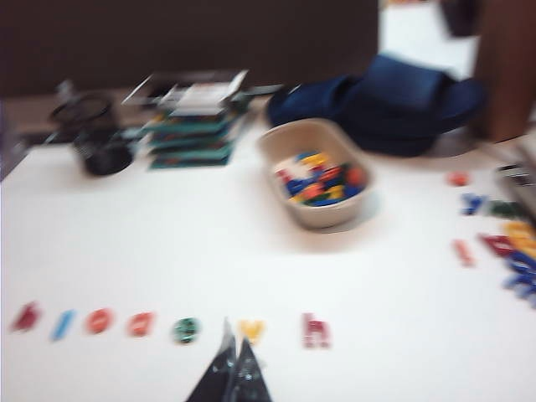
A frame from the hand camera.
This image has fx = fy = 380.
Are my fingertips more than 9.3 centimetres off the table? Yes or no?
Yes
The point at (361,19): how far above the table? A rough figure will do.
It's 12 centimetres up.
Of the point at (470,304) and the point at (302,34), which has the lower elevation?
The point at (470,304) is lower.
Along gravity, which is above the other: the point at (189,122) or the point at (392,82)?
It's the point at (392,82).
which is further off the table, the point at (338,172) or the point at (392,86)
The point at (392,86) is higher.
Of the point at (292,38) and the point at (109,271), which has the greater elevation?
It's the point at (292,38).
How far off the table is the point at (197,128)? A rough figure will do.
Its height is 4 centimetres.
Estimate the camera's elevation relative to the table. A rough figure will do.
It's 32 centimetres up.
